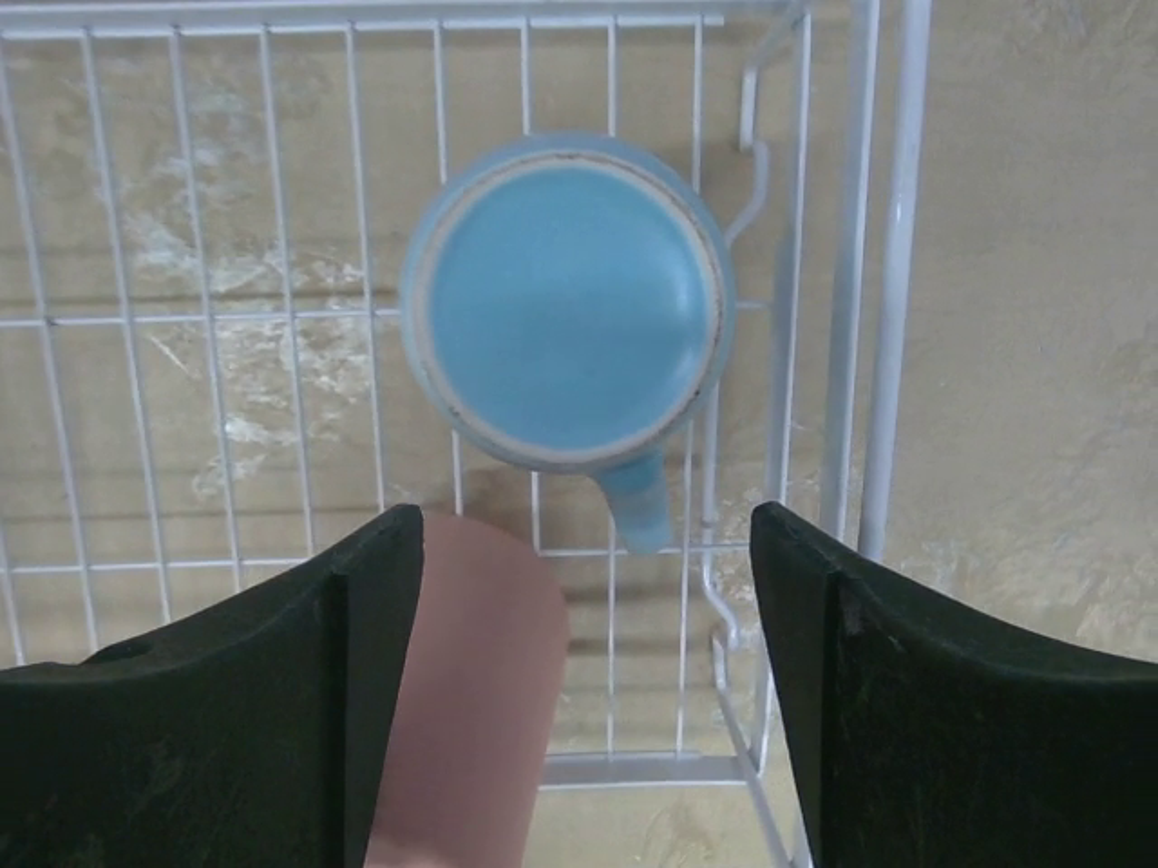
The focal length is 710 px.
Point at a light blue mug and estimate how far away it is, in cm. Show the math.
Pixel: (569, 281)
Opposite edges: (517, 463), (619, 141)
Span in the image = sqrt((619 - 517)**2 + (463 - 141)**2) = 338 px
Real span ~ 6.0 cm
Distance = focal length * real span / span in the image = 710 * 6.0 / 338 = 12.6 cm
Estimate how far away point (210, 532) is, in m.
0.289
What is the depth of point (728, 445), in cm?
28.7
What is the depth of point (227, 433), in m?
0.281
